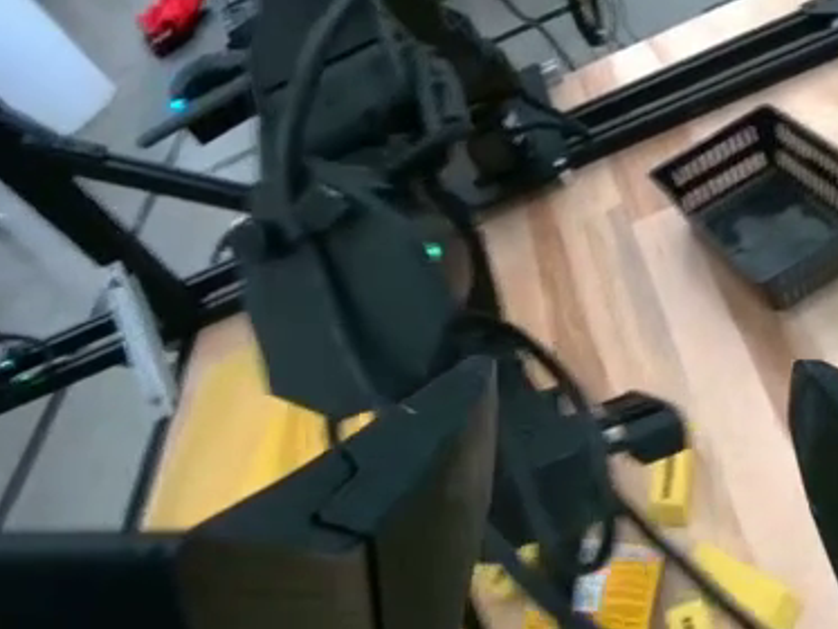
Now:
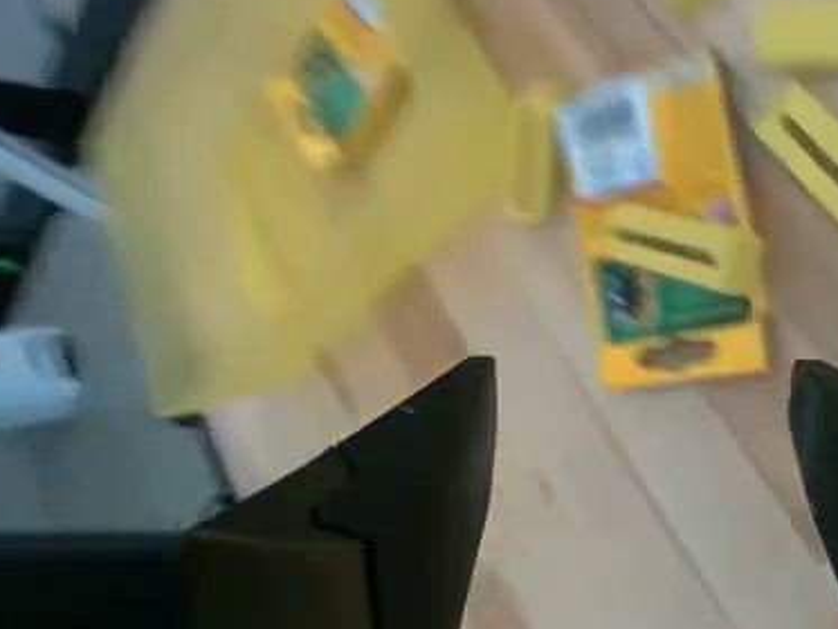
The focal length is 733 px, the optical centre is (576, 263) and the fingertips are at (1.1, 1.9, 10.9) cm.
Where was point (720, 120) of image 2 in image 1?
[648, 595]
